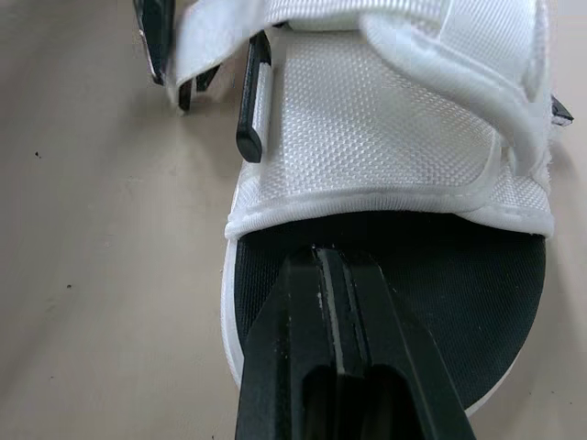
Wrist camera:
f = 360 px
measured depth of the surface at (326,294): 69 millimeters
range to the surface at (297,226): 95 millimeters
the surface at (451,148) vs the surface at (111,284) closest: the surface at (451,148)
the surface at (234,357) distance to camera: 80 millimeters
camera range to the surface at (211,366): 96 millimeters
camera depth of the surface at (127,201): 121 millimeters
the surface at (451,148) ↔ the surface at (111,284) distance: 99 millimeters
